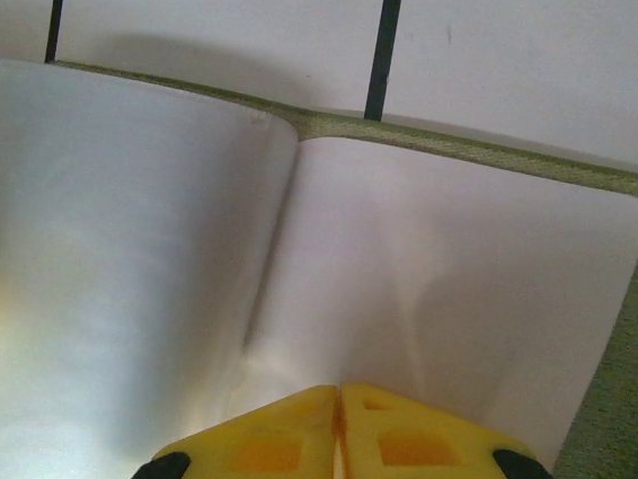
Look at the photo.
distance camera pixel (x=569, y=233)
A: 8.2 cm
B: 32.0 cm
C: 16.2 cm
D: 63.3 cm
A
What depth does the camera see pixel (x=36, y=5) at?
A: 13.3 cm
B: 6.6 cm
A
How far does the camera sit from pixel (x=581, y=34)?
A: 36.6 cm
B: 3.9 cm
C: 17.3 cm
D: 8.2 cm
D
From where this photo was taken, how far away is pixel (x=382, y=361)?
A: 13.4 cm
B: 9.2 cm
B
